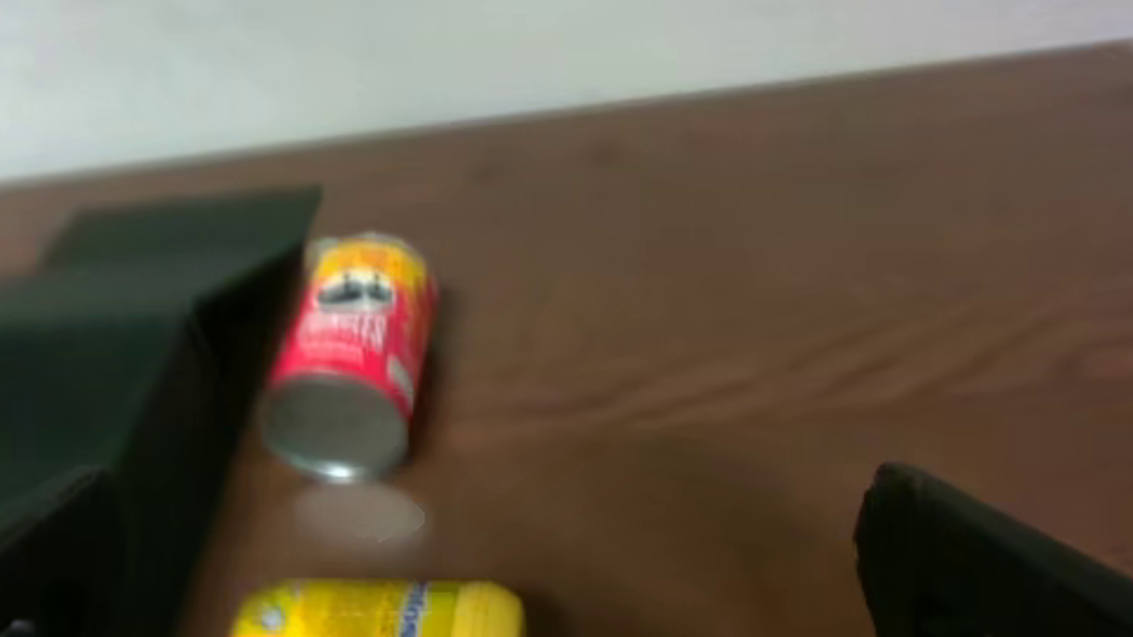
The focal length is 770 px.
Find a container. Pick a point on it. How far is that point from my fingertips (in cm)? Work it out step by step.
Where the fingertips would meet: pixel (479, 525), depth ≈ 9.5 cm
Container: pixel (359, 626), depth ≈ 23.9 cm
Ahead = object depth - fingertip depth = 23.9 - 9.5 = 14.4 cm
Right of the fingertips ≈ -3.8 cm
Down from the fingertips ≈ 8.5 cm
Distance = √(ahead² + right² + down²) = √(14.4² + (-3.8)² + 8.5²) = 17.1 cm
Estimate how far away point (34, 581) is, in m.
0.078
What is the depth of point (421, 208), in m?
0.541
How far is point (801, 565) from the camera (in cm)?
29.7
